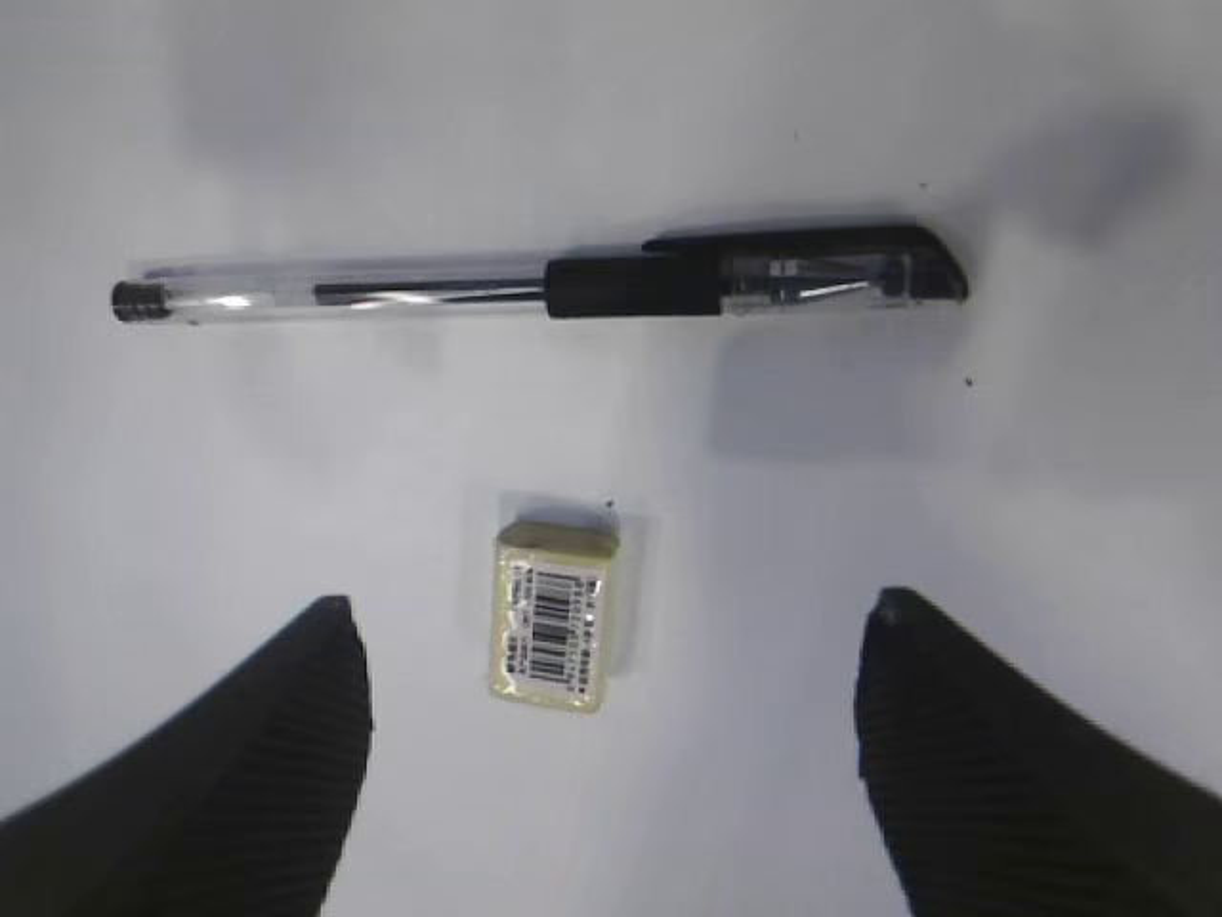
Operator: How far would I have to move to get from the barcode label @ 558,600 to the pen @ 863,266 in a straight line (cm)? Number only.
Robot: 7.9
Operator: Check whether the barcode label measures more than 4 centimetres from side to side. Reply YES or NO.
Robot: NO
Operator: What's the z-distance of the barcode label from the camera (cm)? Number only.
Robot: 17.1
